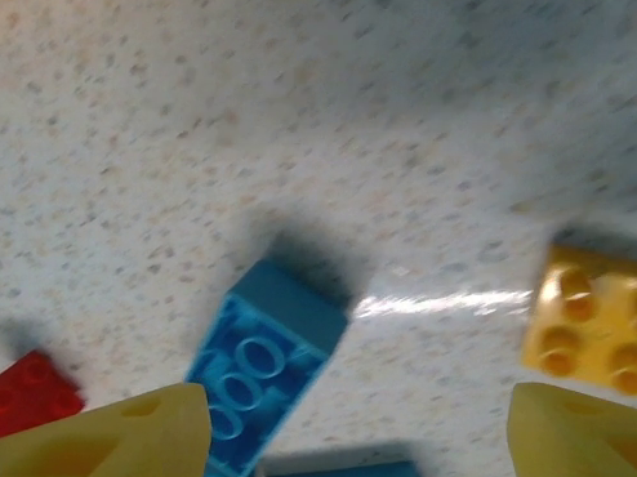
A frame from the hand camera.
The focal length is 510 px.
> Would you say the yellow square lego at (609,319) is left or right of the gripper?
right
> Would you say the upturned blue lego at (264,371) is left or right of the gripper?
left
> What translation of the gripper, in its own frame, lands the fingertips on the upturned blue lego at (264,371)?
left: 2.5 cm, then down: 2.5 cm, then forward: 3.7 cm
